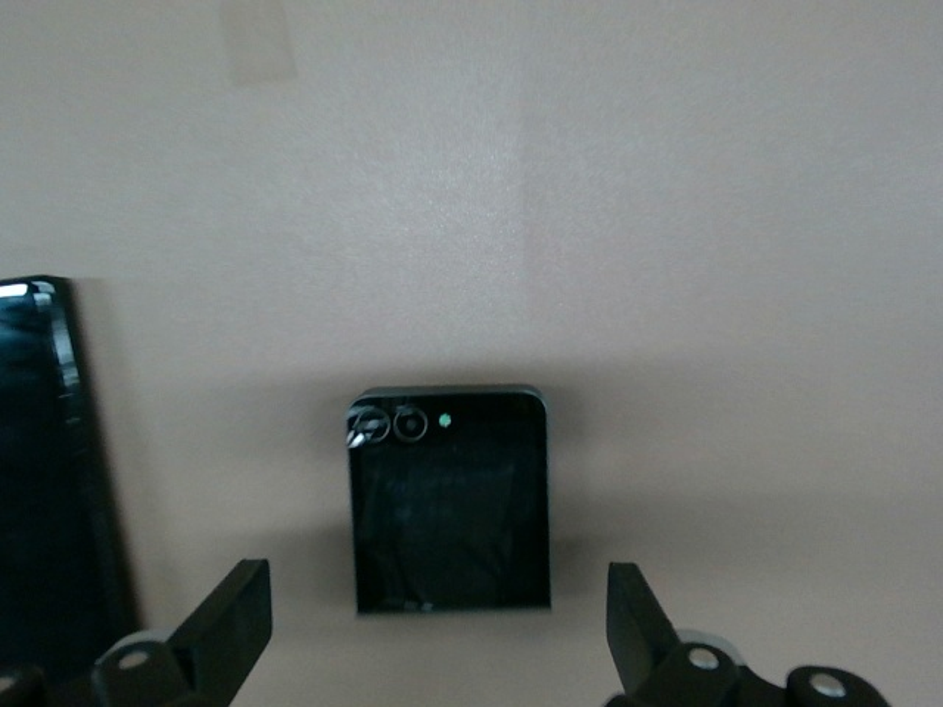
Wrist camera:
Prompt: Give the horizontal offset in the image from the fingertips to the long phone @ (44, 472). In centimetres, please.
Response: left by 14.5 cm

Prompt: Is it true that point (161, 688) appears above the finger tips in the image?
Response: no

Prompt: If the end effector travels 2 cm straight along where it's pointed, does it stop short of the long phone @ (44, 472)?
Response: yes

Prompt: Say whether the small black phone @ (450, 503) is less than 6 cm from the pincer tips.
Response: yes

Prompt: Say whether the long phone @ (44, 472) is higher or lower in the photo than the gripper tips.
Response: higher

